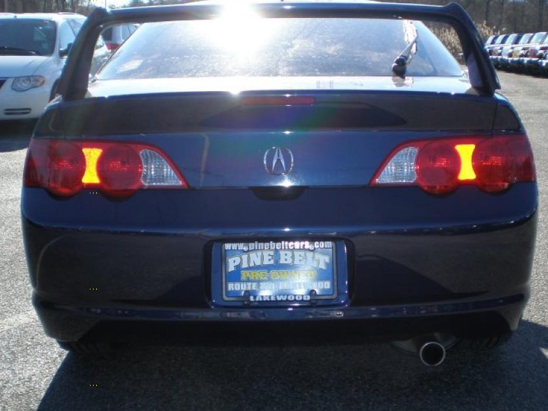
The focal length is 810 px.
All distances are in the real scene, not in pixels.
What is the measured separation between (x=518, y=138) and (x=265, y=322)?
1056mm

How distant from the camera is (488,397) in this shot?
2971 mm

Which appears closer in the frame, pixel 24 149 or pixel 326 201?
pixel 326 201

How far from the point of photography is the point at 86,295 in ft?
8.83

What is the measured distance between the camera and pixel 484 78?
290 cm

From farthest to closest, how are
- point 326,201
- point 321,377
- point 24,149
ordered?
point 24,149 > point 321,377 > point 326,201

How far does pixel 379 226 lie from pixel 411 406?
774 mm

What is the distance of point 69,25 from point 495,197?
10.7 m

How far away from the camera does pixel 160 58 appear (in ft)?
11.5

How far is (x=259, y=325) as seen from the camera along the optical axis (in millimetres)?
2597

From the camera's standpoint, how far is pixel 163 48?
3624mm

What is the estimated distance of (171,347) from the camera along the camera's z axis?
3503 mm

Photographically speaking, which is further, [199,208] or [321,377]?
[321,377]

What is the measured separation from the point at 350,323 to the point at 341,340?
0.08 meters

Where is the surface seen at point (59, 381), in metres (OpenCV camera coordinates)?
(-0.84, 0.69, 3.16)

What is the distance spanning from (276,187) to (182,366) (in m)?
1.11

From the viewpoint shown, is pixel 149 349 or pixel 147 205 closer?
pixel 147 205

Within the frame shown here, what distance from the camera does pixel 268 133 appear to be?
2.56 m

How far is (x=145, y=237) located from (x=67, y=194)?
1.09 feet

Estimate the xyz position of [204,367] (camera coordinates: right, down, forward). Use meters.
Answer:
(-0.28, 0.66, 3.29)

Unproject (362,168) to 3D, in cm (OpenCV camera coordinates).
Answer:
(28, -12, 256)

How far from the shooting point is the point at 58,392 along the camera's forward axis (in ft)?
10.0

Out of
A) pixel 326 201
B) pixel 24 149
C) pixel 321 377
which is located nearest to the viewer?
pixel 326 201
